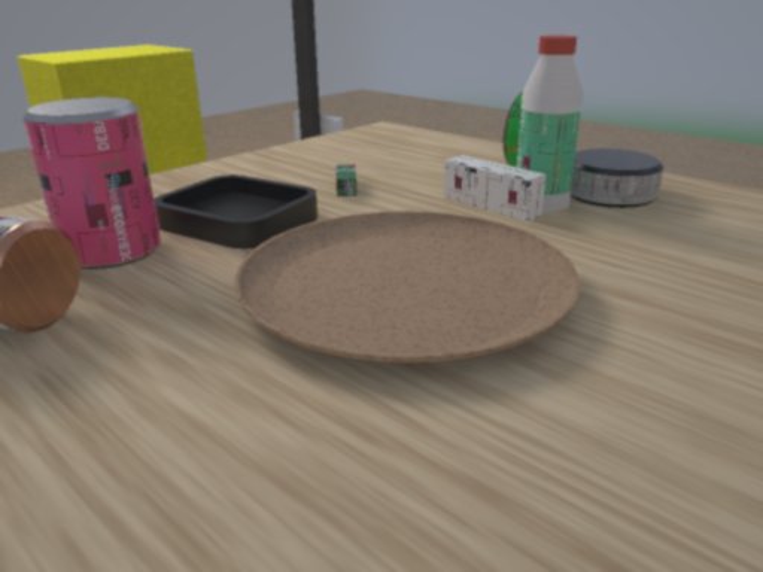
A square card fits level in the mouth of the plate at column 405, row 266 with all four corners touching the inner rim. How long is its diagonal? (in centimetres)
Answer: 21.5 centimeters
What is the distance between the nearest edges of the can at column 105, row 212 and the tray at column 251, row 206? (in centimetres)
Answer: 1.3 centimeters
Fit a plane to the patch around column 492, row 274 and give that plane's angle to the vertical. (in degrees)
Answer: 90°
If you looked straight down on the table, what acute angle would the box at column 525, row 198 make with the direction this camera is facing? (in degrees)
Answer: 43°
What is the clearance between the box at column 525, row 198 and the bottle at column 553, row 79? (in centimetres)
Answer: 0.5 centimeters
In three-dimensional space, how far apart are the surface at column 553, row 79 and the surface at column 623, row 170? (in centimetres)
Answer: 10.3 centimeters
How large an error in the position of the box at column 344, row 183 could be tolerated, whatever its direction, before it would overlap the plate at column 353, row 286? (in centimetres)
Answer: 9.5 centimeters
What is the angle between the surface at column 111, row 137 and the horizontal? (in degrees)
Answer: 90°
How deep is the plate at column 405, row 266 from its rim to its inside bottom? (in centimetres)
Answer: 1.3 centimeters
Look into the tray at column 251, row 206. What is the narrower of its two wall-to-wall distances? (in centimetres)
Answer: 8.8 centimeters
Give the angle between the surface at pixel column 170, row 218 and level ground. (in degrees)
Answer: 90°
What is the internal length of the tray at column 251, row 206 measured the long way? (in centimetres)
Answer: 10.4 centimeters
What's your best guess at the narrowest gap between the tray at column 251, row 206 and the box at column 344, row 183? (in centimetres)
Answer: 4.4 centimeters
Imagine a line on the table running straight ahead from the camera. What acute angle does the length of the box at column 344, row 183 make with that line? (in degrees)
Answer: 3°
